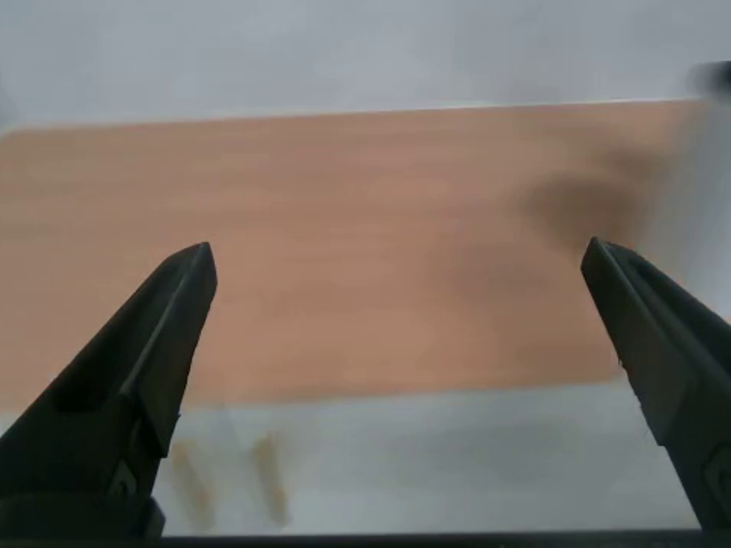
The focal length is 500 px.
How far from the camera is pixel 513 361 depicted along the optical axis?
16.61 inches

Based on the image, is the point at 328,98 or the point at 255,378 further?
the point at 328,98

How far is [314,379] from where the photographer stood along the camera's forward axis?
41.1 centimetres

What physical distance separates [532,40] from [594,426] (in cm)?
64.3

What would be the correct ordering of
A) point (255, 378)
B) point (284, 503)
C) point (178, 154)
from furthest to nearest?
point (178, 154)
point (284, 503)
point (255, 378)

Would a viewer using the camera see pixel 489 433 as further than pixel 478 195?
No

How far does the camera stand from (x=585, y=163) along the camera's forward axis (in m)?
0.709

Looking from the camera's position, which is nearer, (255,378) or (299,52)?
(255,378)

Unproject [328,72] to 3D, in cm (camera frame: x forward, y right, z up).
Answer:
(83.9, -6.3, 34.4)

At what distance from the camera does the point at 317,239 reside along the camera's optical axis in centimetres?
56.8

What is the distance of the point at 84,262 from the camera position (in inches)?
21.41

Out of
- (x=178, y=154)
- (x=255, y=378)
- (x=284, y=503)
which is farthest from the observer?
(x=178, y=154)

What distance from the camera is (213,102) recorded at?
2.821 ft

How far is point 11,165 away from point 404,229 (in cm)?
61.1

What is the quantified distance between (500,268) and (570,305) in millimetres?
81

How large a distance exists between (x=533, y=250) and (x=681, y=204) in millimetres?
162

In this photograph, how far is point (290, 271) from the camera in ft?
1.718

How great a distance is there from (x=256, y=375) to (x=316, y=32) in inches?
23.99

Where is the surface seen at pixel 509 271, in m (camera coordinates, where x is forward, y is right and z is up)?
(0.518, 0.152, 0.003)

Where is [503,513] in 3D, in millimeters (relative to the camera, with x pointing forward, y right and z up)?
(634, 180, -313)

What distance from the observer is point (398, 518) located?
2.011ft

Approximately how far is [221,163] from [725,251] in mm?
619

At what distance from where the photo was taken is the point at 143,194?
2.155 ft
